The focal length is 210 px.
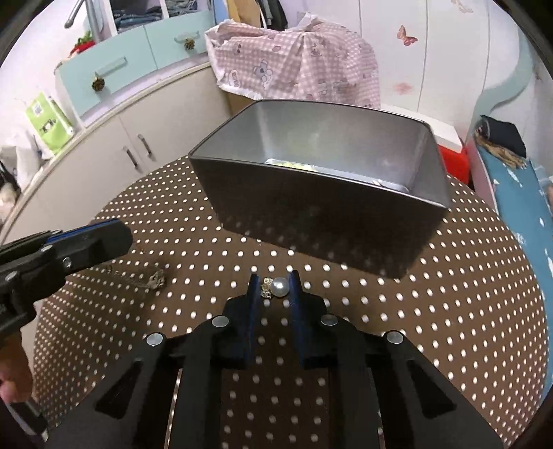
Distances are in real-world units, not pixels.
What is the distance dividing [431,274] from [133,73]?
3.252 ft

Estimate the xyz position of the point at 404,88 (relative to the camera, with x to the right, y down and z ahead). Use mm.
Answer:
(804, -860, 905)

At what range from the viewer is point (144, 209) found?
0.202 metres

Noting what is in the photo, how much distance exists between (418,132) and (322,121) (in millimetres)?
77

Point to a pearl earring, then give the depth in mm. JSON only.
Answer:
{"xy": [278, 287], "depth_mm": 124}

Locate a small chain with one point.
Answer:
(152, 279)

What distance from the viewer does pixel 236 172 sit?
10.8cm

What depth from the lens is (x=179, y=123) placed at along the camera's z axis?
728 millimetres

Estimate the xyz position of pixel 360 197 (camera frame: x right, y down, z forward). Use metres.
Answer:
(0.039, -0.014, 0.088)

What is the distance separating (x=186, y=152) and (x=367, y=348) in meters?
0.936

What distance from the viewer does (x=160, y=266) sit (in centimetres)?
15.3

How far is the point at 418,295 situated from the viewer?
0.359 feet

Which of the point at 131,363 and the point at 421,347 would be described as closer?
the point at 131,363

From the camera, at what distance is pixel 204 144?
12.5cm

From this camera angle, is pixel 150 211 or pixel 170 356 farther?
pixel 150 211

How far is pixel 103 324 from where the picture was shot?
0.406 feet

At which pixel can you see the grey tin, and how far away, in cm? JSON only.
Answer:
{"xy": [311, 180], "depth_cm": 9.2}

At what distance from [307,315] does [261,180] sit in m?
0.068

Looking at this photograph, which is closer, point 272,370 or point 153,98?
point 272,370

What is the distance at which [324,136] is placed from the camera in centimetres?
16.5
